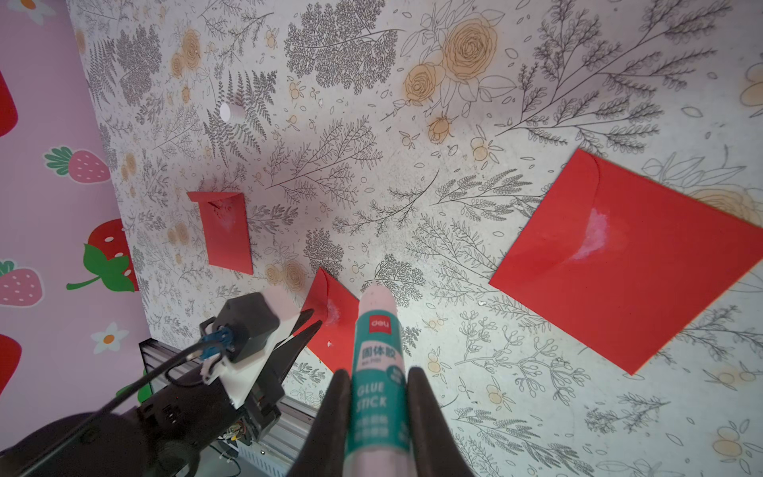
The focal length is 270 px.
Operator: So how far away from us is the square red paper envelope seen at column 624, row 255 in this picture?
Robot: About 18.1 centimeters.
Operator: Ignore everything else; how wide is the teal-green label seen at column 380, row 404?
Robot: That'd be about 1.6 centimeters.
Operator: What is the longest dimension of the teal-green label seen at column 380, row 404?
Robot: Approximately 4.2 centimeters.
